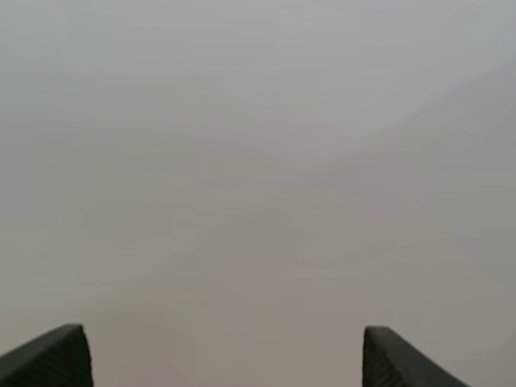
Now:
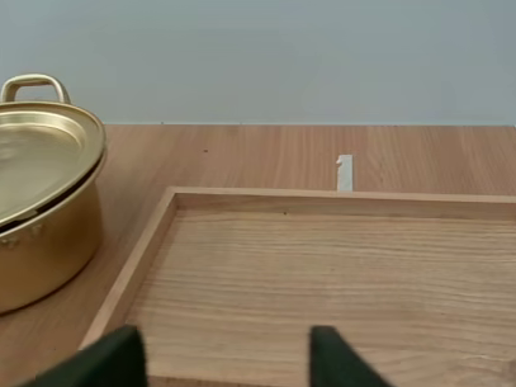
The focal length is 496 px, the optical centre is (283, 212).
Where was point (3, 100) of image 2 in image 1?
out of view
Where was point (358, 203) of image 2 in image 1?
out of view
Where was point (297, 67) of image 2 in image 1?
out of view
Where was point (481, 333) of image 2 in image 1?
out of view
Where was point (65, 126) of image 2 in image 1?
out of view
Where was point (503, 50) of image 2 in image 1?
hidden
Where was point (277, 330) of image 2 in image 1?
out of view
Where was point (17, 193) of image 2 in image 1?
out of view
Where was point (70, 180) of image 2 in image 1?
out of view
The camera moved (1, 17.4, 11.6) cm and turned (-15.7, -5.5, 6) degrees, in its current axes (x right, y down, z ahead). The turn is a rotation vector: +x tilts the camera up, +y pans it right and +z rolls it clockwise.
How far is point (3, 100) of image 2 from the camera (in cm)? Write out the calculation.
Match in image 1: out of view, so can't triangulate
Depth by eye ≈ 37.7 cm
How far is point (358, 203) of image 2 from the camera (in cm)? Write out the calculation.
Match in image 1: out of view, so can't triangulate
Depth by eye ≈ 34.4 cm
